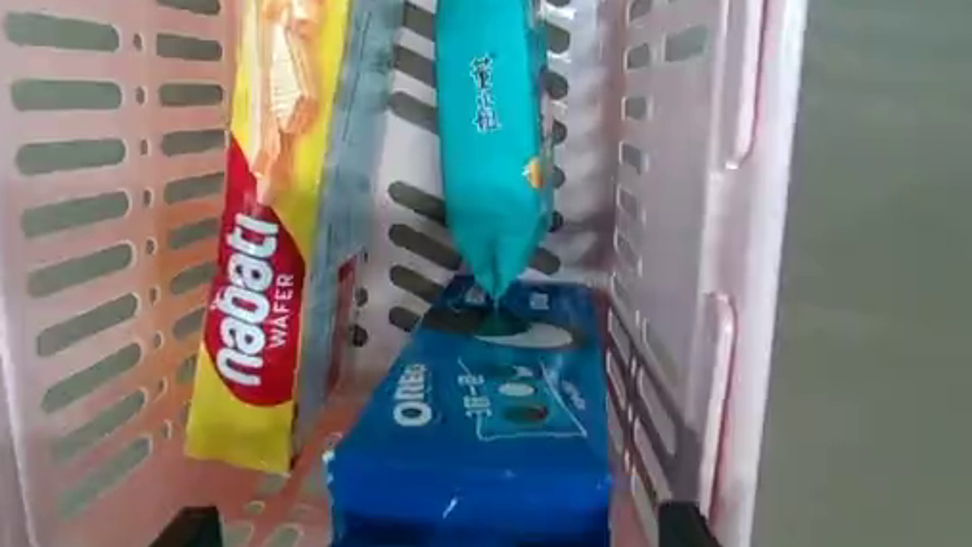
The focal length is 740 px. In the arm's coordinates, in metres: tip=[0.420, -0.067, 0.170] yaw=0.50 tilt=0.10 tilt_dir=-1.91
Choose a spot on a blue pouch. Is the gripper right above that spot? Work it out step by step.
Blue pouch: pixel (476, 523)
Going straight down, the gripper lands at: (446, 509)
Gap right in the image ≈ 0.007 m
Gap up in the image ≈ 0.000 m
Image right, in the arm's axes = (cos(yaw), sin(yaw)) = (cos(0.50), sin(0.50)) = (0.878, 0.479)
Image up, in the arm's axes = (-sin(yaw), cos(yaw)) = (-0.479, 0.878)
Move = gap right × image right + gap up × image up = 0.007 × (0.878, 0.479) + 0.000 × (-0.479, 0.878) = (0.006, 0.003) m
Target = tip + move = (0.420, -0.067) + (0.006, 0.003) = (0.426, -0.064) m
Length of the move = √(0.006² + 0.003²) = 0.007 m
Lined up (within 0.02 m)? 0.007 < 0.02, so yes
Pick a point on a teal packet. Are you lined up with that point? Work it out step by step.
Teal packet: pixel (495, 102)
Going straight down, the gripper lands at: (446, 509)
Gap right in the image ≈ 0.002 m
Gap up in the image ≈ 0.085 m
Image right, in the arm's axes = (cos(yaw), sin(yaw)) = (cos(0.50), sin(0.50)) = (0.878, 0.479)
Image up, in the arm's axes = (-sin(yaw), cos(yaw)) = (-0.479, 0.878)
Move = gap right × image right + gap up × image up = 0.002 × (0.878, 0.479) + 0.085 × (-0.479, 0.878) = (-0.039, 0.076) m
Target = tip + move = (0.420, -0.067) + (-0.039, 0.076) = (0.381, 0.009) m
Length of the move = √((-0.039)² + 0.076²) = 0.085 m
Lined up (within 0.02 m)? 0.085 ≥ 0.02, so no
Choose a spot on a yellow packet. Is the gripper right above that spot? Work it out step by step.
Yellow packet: pixel (284, 152)
Going straight down, the gripper lands at: (446, 509)
Gap right in the image ≈ -0.055 m
Gap up in the image ≈ 0.071 m
Image right, in the arm's axes = (cos(yaw), sin(yaw)) = (cos(0.50), sin(0.50)) = (0.878, 0.479)
Image up, in the arm's axes = (-sin(yaw), cos(yaw)) = (-0.479, 0.878)
Move = gap right × image right + gap up × image up = -0.055 × (0.878, 0.479) + 0.071 × (-0.479, 0.878) = (-0.082, 0.036) m
Target = tip + move = (0.420, -0.067) + (-0.082, 0.036) = (0.338, -0.031) m
Length of the move = √((-0.082)² + 0.036²) = 0.090 m
Lined up (within 0.02 m)? 0.090 ≥ 0.02, so no
